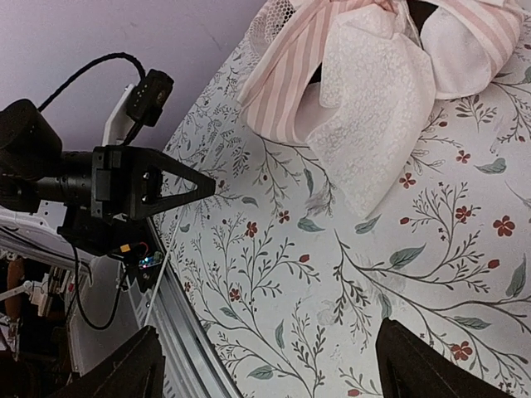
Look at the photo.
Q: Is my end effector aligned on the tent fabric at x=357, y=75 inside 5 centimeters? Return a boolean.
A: False
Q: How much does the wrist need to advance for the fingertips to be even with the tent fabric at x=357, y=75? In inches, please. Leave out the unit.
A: 7.4
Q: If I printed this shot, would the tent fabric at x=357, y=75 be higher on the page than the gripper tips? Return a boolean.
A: True
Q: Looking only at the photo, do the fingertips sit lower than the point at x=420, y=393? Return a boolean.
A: False
